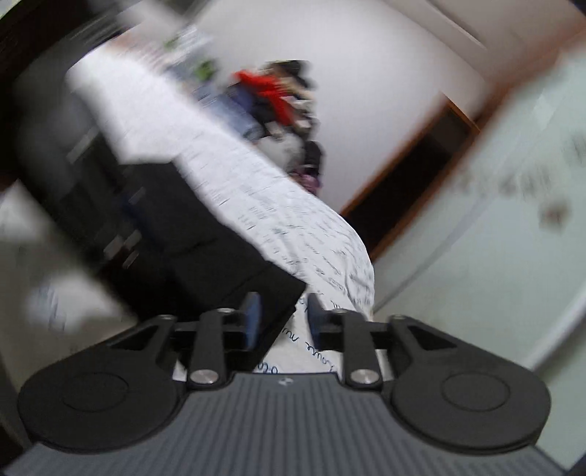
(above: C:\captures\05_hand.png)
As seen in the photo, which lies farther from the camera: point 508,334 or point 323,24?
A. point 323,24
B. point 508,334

A.

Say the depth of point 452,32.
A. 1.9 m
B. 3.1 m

A.

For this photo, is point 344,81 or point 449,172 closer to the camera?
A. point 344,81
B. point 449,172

B.

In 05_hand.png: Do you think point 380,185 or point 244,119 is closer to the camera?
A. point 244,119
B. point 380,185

A.

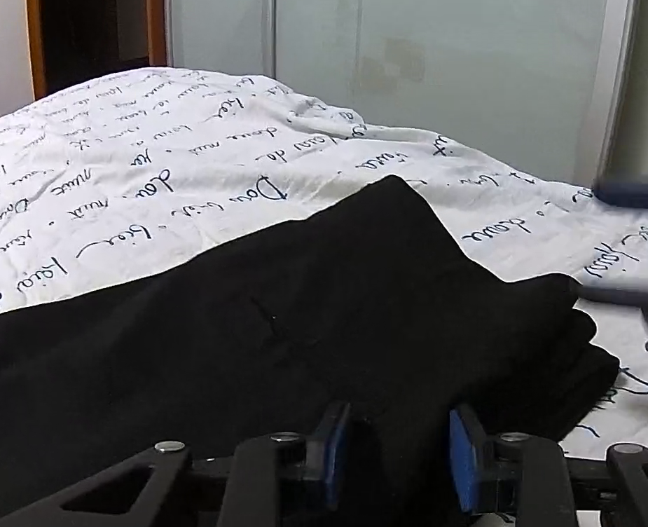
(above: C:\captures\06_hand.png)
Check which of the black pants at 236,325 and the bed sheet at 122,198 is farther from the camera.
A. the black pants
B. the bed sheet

B.

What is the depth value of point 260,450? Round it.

0.1 m

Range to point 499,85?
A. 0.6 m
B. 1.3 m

A.

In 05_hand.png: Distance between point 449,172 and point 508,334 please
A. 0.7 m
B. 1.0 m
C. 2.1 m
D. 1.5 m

D.

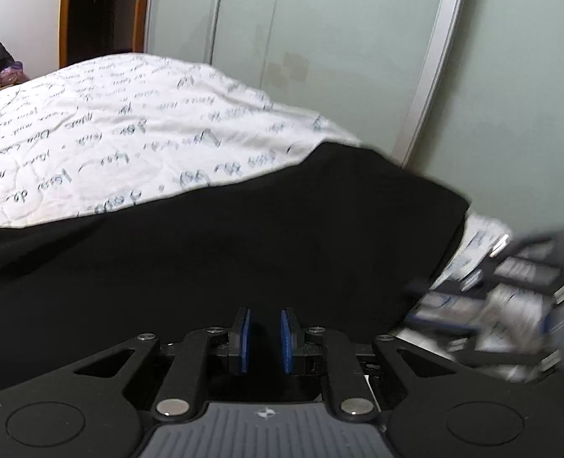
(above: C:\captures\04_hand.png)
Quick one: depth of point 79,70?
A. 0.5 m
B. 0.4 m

A.

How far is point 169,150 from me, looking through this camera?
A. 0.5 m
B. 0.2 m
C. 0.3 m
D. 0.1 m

C.

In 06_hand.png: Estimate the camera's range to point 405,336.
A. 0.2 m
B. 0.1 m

A.

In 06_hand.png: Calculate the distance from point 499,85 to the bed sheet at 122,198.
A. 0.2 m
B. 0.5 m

B.

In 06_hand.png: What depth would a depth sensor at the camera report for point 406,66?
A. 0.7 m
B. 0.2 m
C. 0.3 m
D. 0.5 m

A.

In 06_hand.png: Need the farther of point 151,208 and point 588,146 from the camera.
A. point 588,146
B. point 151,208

A.

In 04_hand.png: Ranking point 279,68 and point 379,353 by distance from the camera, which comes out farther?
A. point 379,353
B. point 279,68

B.

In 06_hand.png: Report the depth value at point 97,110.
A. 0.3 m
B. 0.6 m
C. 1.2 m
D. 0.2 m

B.

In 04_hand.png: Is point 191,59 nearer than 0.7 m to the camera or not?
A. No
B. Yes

A.

